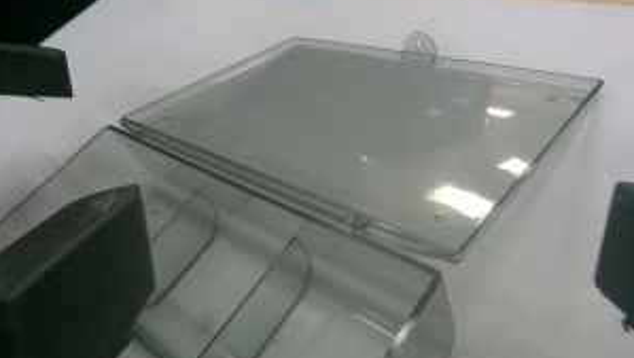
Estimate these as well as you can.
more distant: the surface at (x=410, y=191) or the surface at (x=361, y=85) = The surface at (x=361, y=85).
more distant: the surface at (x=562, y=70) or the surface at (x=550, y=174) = The surface at (x=562, y=70).
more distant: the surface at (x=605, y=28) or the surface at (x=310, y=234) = The surface at (x=605, y=28).
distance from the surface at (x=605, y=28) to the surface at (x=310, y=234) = 0.17 m.
